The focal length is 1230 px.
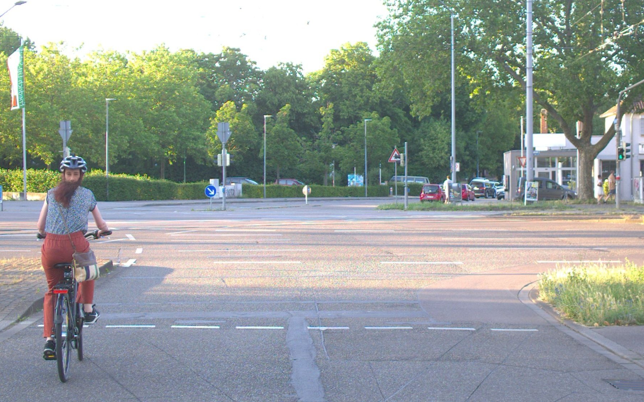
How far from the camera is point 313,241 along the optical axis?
27.6m

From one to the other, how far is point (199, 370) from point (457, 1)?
5444 centimetres

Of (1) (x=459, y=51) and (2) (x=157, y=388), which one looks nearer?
(2) (x=157, y=388)

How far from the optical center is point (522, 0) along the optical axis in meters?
62.5

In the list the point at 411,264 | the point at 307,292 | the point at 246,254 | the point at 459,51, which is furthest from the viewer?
the point at 459,51

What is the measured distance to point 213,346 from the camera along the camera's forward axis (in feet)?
38.3

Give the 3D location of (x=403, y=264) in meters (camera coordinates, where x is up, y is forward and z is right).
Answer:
(-1.14, 22.14, 1.46)

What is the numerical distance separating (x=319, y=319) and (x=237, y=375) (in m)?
3.76

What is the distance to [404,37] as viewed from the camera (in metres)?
63.4

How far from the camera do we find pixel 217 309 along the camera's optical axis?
14667mm

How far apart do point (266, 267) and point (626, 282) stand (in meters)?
6.50

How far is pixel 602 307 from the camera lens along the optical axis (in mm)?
14201

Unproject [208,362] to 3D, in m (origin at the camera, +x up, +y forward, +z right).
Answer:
(-1.40, 10.70, -0.99)

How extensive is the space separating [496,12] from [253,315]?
49.2m

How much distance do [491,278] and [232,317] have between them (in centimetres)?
705

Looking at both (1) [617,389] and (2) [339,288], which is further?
(2) [339,288]

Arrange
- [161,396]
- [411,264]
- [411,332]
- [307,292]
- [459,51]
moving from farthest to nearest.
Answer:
[459,51] → [411,264] → [307,292] → [411,332] → [161,396]

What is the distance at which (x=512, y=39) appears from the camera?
60467 millimetres

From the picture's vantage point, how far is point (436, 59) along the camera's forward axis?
6266cm

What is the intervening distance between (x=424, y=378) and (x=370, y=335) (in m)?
2.50

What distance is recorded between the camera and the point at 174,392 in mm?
9278

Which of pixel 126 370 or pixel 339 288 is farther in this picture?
pixel 339 288

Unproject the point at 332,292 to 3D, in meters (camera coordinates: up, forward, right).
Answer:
(-1.26, 17.06, 0.14)
